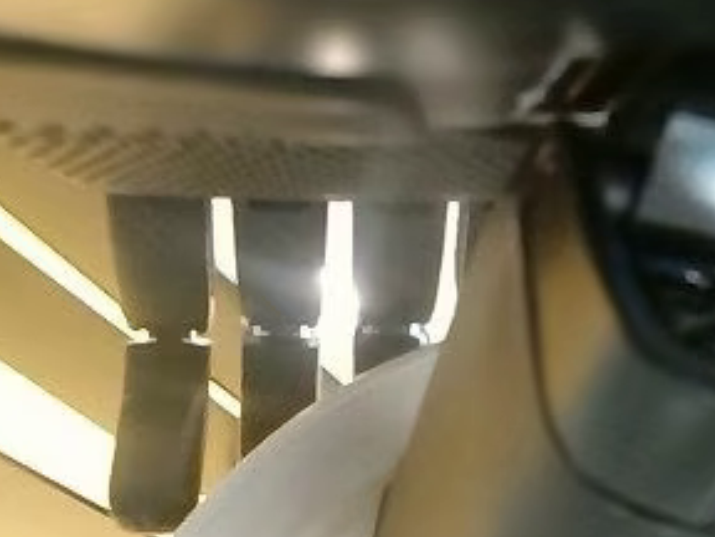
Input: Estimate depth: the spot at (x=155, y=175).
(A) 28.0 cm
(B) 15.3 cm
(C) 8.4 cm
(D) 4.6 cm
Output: C
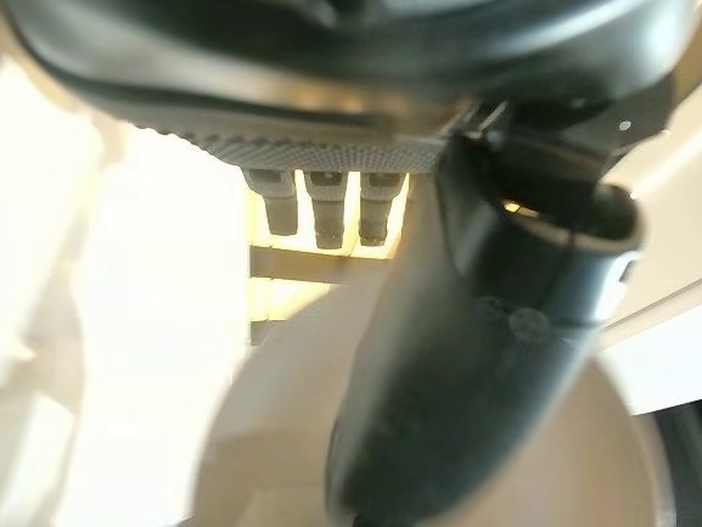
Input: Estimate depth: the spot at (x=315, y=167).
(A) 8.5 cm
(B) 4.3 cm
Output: A
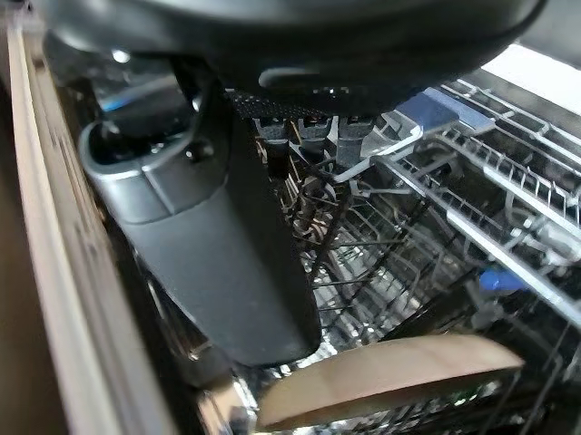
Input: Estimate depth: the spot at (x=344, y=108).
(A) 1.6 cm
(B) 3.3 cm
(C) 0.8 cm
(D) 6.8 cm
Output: D
